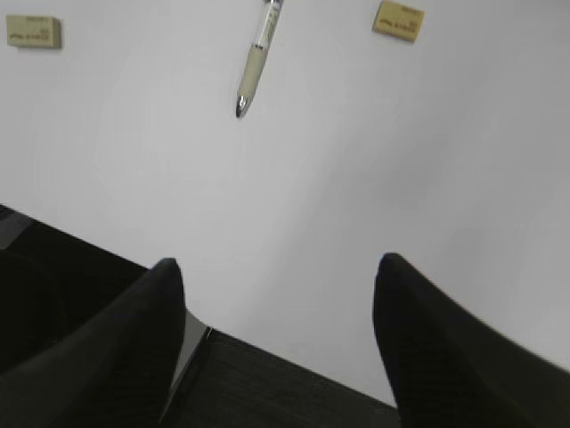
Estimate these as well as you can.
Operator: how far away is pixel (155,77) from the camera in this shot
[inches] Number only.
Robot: 12.7
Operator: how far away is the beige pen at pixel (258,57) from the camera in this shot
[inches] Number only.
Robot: 12.4
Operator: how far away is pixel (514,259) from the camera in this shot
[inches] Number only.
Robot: 14.1
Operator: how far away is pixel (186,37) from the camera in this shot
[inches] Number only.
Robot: 12.5
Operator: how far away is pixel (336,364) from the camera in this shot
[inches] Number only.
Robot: 14.4
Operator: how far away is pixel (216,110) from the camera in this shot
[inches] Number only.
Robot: 12.9
